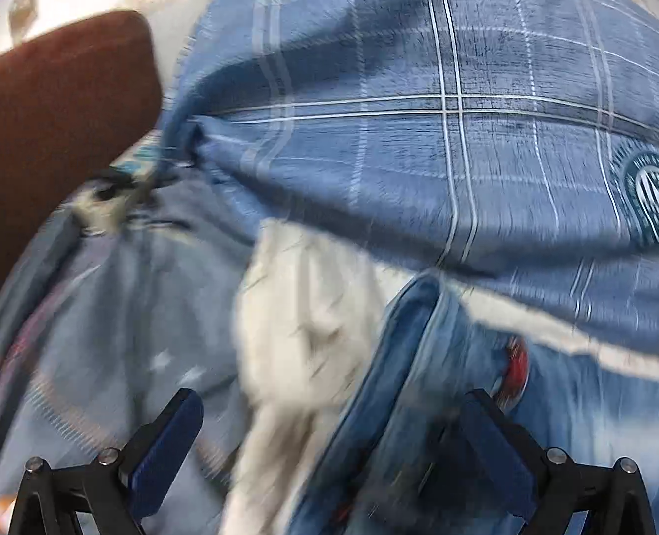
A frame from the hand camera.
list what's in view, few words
blue checked fabric, denim, cream cloth, grey-blue cloth, brown object, gripper fingers
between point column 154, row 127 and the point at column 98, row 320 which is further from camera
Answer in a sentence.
The farther one is point column 154, row 127.
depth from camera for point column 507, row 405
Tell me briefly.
Somewhere near 19.4 centimetres.
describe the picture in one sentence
Two black gripper fingers are in front of a jumble of blue checked, denim, cream and grey-blue fabrics, with a brown object at the upper left.
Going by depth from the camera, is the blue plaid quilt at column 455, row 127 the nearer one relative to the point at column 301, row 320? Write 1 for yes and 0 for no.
0
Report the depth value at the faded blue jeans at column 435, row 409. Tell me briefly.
Around 19.4 centimetres.
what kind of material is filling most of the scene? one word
fabric
